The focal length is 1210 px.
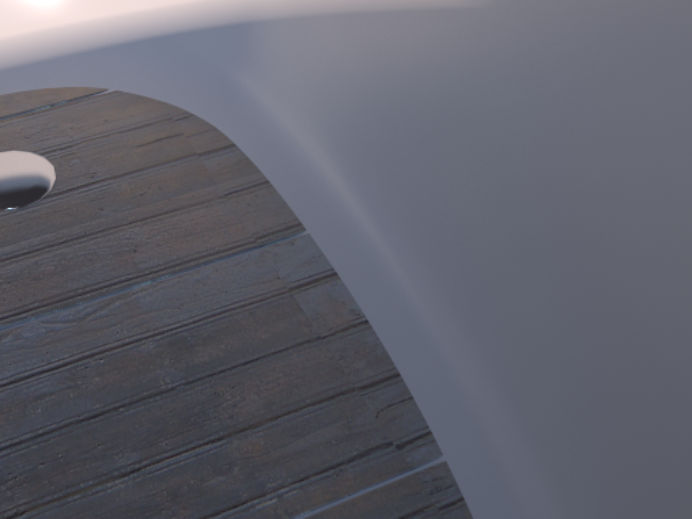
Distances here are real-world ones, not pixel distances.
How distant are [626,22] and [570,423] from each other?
402 mm

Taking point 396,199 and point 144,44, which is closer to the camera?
point 396,199

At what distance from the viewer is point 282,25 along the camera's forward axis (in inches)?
66.4

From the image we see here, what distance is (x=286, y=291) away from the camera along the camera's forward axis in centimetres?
150

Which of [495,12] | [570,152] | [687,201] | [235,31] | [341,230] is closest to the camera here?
[687,201]

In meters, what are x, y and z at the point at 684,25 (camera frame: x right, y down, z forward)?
(0.30, -0.21, 1.09)

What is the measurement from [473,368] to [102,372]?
1.41 ft

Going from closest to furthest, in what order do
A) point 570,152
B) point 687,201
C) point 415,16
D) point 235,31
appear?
point 687,201 → point 570,152 → point 415,16 → point 235,31

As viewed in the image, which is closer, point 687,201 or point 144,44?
point 687,201

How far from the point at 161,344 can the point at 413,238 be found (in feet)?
1.09

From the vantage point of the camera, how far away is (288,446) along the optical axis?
1331mm

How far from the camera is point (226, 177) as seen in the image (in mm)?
1650

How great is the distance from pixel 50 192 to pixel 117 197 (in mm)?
89

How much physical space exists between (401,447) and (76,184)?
0.60 meters

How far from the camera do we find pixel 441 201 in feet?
4.73

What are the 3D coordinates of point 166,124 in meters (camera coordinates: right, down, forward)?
(-0.26, -0.19, 1.72)

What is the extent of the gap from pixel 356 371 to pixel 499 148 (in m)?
0.31

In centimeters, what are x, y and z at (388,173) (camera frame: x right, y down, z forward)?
(5, -11, 153)

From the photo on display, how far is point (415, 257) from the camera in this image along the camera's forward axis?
4.84 ft

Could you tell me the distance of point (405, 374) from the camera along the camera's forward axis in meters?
1.41

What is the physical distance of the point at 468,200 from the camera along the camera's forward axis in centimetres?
140

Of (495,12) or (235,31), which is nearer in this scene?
(495,12)

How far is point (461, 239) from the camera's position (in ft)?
4.62
